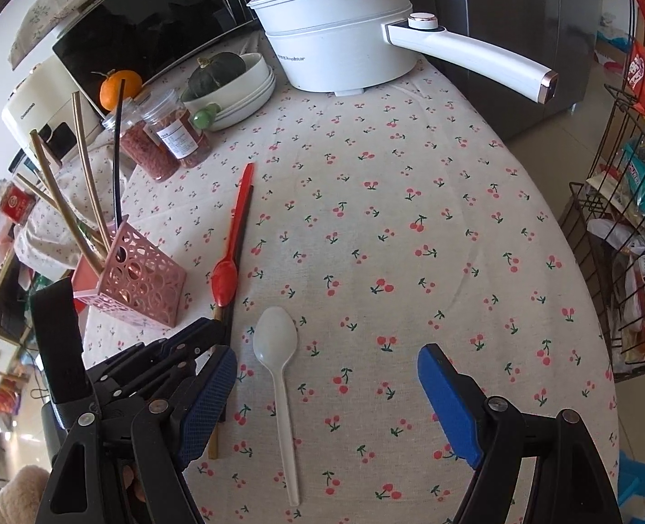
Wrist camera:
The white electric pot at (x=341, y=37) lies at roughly 0.263 metres from the camera.
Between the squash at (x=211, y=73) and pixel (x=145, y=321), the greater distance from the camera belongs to the squash at (x=211, y=73).
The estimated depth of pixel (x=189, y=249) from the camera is 0.295 metres.
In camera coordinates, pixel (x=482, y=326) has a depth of 0.174 metres.
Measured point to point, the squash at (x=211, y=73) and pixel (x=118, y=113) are 0.253 metres apart.
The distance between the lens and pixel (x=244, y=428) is 0.186 metres.
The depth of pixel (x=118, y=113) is 0.147 metres.
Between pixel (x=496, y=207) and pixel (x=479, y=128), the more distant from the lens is pixel (x=479, y=128).
